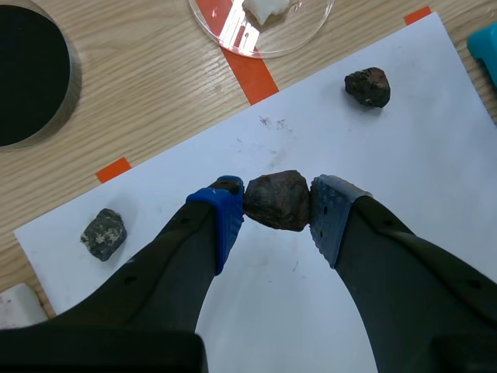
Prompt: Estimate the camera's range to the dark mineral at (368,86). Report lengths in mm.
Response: 173 mm

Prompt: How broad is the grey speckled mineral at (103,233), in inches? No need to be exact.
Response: 1 in

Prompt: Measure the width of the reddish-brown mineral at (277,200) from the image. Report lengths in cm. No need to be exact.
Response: 3 cm

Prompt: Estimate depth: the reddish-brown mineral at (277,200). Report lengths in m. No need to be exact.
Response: 0.13 m

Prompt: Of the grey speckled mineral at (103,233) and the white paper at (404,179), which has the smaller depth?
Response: the grey speckled mineral

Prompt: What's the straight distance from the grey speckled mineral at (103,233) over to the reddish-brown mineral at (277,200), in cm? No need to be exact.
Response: 10 cm

